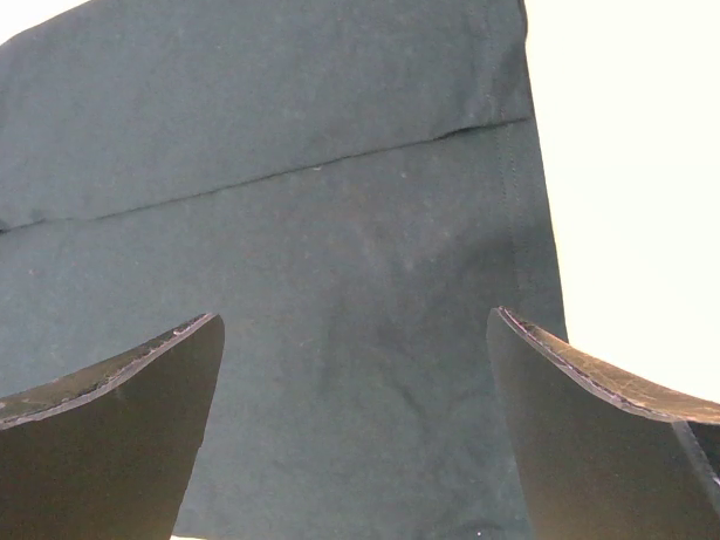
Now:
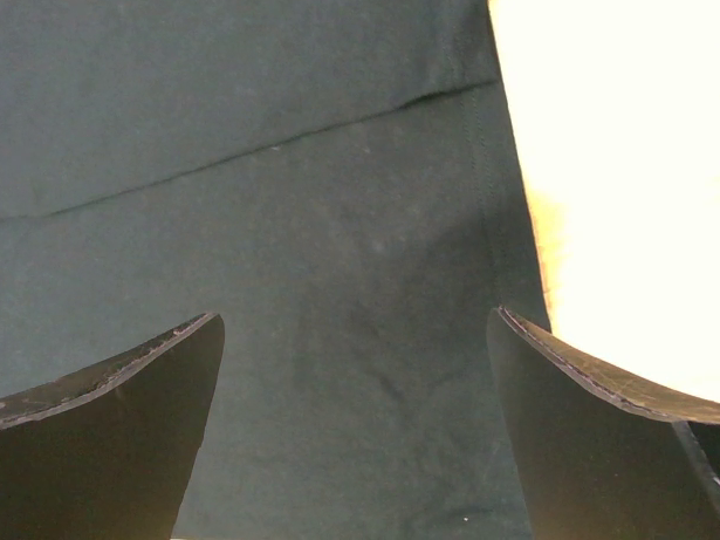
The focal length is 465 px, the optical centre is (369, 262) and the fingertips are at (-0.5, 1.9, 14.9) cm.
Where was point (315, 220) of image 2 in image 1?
[350, 238]
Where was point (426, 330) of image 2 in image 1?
[450, 348]
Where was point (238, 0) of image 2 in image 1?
[291, 31]
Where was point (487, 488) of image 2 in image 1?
[501, 504]
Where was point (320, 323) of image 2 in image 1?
[348, 336]
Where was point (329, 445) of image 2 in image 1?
[349, 454]
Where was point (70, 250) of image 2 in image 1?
[112, 253]
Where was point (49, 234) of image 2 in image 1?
[94, 238]
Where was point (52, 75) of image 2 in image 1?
[109, 90]
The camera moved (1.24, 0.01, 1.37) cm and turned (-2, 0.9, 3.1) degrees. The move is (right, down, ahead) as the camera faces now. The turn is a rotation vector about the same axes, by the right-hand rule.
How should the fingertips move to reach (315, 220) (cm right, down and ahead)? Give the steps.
Same point in image 1: (350, 238)
Lens distortion: small
Corrected for the turn = (350, 238) rotated by (2, -0.9, -3.1) degrees = (341, 223)
Parallax in x = 341 - 315 = 26 px
Pixels from centre = 341 - 369 = -28 px
Depth = (focal length * move right - pixels from centre * move ahead) / parallax = (465 * 1.24 - (-28) * 1.37) / 26 = (576.6 - (-38.36)) / 26 = 614.96 / 26 = 23.7 cm
Right of the camera = (x - centre x) * depth / focal length = (315 - 369) * 23.7 / 465 = -2.8 cm
Down from the camera = (y - centre y) * depth / focal length = (220 - 262) * 23.7 / 465 = -2.1 cm
Offset = (right, down, depth) - fingertips = (-2.8, -2.1, 23.7) - (-0.5, 1.9, 14.9) = (-2.3, -4.0, 8.8) cm
Would the fingertips close on that exact spot? no
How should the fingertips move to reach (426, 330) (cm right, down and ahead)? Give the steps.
Same point in image 1: (450, 348)
Lens distortion: small
Corrected for the turn = (450, 348) rotated by (2, -0.9, -3.1) degrees = (446, 327)
Parallax in x = 446 - 426 = 20 px
Pixels from centre = 446 - 369 = 77 px
Depth = (focal length * move right - pixels from centre * move ahead) / parallax = (465 * 1.24 - 77 * 1.37) / 20 = (576.6 - 105.49) / 20 = 471.11 / 20 = 23.6 cm
Right of the camera = (x - centre x) * depth / focal length = (426 - 369) * 23.6 / 465 = 2.9 cm
Down from the camera = (y - centre y) * depth / focal length = (330 - 262) * 23.6 / 465 = 3.5 cm
Offset = (right, down, depth) - fingertips = (2.9, 3.5, 23.6) - (-0.5, 1.9, 14.9) = (3.4, 1.6, 8.7) cm
Would the fingertips close on that exact spot? no
